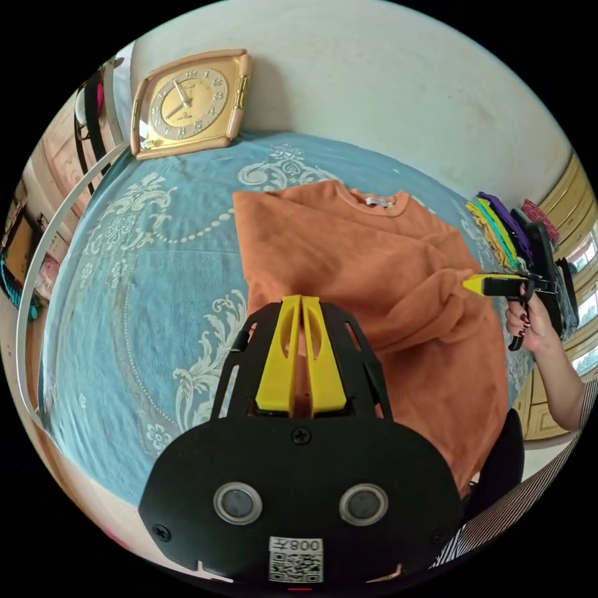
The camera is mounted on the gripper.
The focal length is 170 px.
The camera sees pixel (435, 405) at a depth of 191 mm.
Looking at pixel (384, 158) and pixel (428, 422), the one further back is pixel (384, 158).
Of pixel (227, 239) and pixel (182, 390), the lower depth value goes to pixel (182, 390).
Pixel (280, 232) appears at a camera distance of 227 mm.
From the viewpoint of this photo, pixel (159, 342) is 173 mm away.
